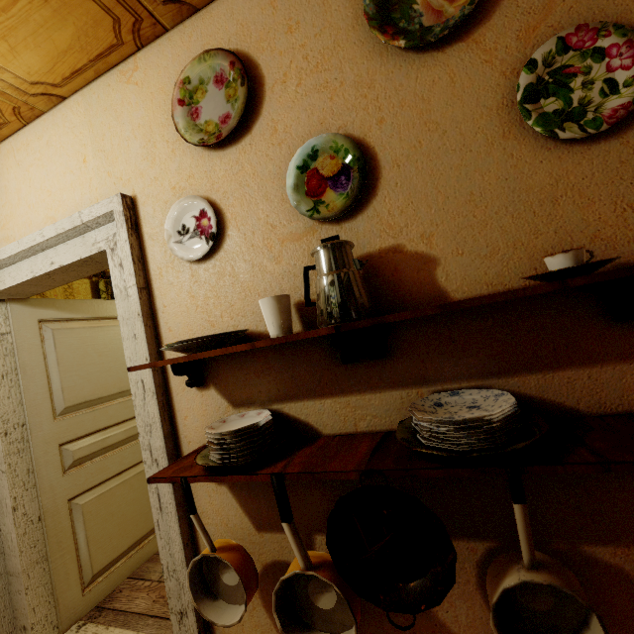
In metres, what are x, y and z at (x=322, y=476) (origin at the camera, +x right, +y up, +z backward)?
(0.02, -0.44, -0.88)

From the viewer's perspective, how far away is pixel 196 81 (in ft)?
4.25

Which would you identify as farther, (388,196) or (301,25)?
(301,25)

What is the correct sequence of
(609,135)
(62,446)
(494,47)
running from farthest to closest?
(62,446) → (494,47) → (609,135)

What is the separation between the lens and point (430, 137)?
3.34 feet

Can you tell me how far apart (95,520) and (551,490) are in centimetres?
273

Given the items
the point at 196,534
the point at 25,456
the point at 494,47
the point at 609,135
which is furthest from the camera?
the point at 25,456

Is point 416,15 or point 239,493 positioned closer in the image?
point 416,15

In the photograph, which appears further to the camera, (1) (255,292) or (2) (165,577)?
(2) (165,577)

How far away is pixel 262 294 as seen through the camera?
4.09ft

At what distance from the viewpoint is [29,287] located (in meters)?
1.88

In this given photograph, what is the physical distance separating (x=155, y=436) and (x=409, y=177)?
1.45 metres

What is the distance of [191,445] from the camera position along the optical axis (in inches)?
54.7

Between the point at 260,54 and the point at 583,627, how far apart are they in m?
2.01

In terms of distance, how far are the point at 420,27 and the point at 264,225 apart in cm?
81

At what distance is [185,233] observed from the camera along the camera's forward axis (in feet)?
4.43

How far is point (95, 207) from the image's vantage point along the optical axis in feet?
4.79

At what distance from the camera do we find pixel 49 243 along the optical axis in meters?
1.62

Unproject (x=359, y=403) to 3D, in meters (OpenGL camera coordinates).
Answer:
(0.15, -0.31, -1.13)

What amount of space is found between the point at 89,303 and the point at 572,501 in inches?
119

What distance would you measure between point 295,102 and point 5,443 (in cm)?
245

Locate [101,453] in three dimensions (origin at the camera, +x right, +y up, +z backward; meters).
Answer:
(-1.60, -1.01, -2.35)

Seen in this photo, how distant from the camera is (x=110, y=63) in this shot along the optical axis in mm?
1456
